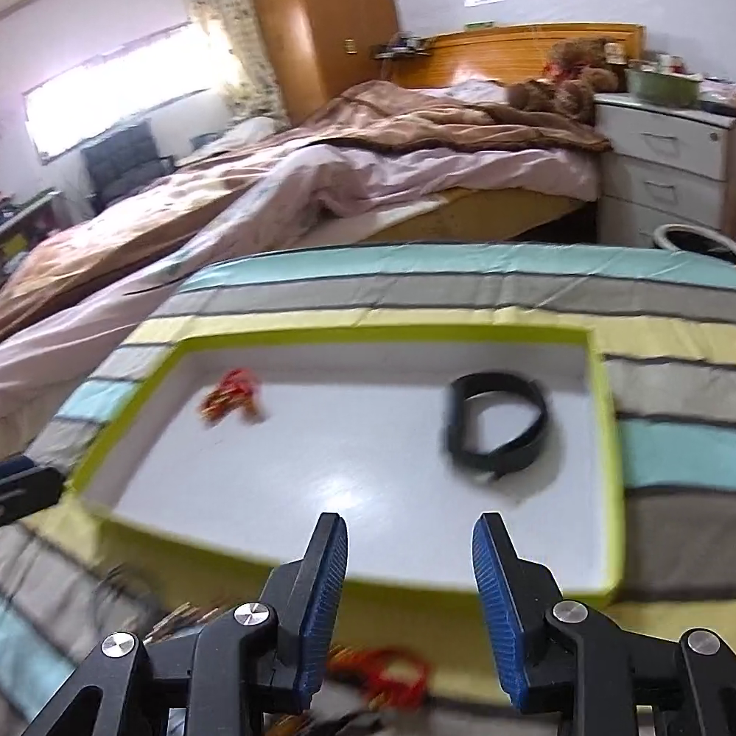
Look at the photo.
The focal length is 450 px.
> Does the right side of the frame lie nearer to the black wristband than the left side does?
Yes
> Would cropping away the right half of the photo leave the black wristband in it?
No
